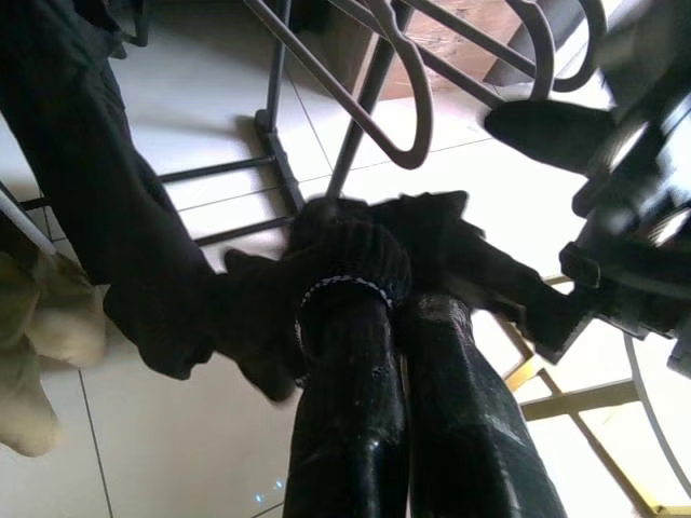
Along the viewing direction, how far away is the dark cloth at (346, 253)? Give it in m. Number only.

0.098

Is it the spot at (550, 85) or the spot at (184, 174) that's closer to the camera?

spot at (550, 85)

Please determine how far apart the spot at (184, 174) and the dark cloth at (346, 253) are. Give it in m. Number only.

0.909

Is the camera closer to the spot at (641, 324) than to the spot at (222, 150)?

yes

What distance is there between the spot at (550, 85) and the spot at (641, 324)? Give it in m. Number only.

0.158

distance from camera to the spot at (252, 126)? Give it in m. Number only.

1.001

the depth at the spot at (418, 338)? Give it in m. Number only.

0.073

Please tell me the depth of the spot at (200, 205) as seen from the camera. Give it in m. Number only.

0.902

